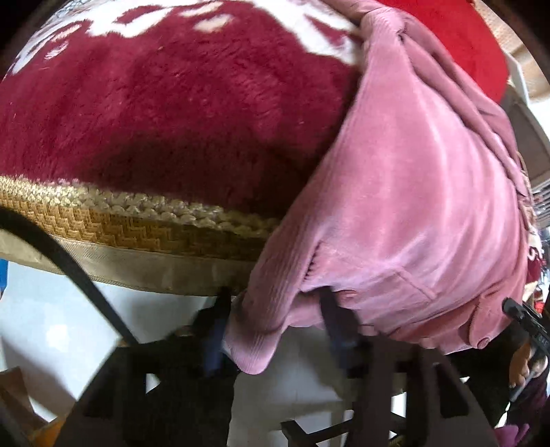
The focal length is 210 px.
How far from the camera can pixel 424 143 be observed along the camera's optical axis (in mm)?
104

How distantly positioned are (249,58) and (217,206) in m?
0.091

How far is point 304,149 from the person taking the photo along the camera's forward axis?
114 millimetres

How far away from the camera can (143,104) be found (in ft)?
0.262

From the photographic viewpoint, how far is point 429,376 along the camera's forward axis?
0.047 meters

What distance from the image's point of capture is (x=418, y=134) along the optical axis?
10.2 cm

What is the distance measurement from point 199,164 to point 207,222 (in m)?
0.038

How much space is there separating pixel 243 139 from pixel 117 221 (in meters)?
0.116

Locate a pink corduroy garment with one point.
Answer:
(406, 192)

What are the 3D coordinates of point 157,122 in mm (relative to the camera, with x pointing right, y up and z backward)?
(-61, 60, -87)

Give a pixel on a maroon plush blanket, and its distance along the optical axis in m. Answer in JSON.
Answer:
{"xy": [179, 113], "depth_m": 0.088}

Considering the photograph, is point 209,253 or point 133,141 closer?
point 133,141

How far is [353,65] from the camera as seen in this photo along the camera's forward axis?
0.102m

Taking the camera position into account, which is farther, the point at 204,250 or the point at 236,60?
the point at 204,250

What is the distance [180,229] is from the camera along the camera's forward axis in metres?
0.147

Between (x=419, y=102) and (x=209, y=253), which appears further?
(x=209, y=253)

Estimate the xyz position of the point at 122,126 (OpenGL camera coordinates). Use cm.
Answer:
(-8.3, 6.0, -8.1)

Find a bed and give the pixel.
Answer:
(144, 237)

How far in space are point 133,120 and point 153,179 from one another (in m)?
0.037

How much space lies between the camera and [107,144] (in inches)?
3.20
